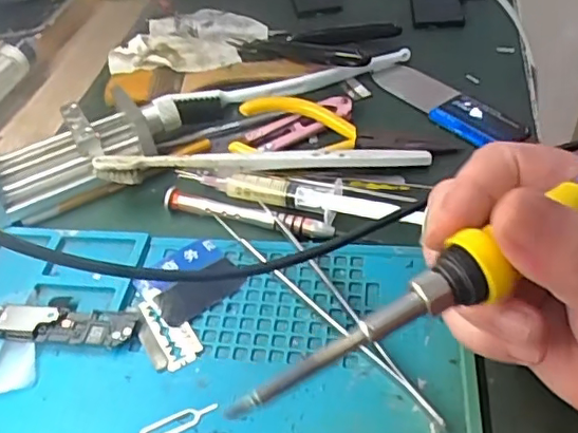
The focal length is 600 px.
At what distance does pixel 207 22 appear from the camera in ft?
1.516

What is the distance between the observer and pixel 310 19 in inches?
19.29

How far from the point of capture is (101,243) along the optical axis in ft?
1.045

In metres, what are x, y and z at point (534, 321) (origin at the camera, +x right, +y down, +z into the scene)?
(0.080, 0.034, 0.198)

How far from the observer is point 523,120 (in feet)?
1.180

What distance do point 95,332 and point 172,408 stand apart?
0.053 meters

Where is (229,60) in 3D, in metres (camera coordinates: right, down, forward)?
(-0.043, -0.113, 0.436)

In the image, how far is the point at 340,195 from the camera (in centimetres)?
32.0

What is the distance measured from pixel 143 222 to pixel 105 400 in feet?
0.362

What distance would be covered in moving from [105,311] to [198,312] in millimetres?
43

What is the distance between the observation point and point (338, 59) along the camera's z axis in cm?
39.8

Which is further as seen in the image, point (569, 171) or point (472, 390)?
point (472, 390)

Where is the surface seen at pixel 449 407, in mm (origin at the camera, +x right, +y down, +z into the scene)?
(63, 74, 237)

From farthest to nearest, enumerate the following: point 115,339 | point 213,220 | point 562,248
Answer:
point 213,220, point 115,339, point 562,248

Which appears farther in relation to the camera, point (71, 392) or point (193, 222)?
point (193, 222)

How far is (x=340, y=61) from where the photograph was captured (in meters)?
0.399

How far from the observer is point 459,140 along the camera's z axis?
1.161 feet

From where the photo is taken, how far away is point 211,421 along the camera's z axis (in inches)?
9.48

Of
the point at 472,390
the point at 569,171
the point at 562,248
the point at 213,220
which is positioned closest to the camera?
the point at 562,248

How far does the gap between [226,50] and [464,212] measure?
0.302m

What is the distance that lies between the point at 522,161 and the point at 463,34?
0.863 ft

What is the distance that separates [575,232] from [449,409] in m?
0.101

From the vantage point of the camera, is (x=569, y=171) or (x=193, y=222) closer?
(x=569, y=171)
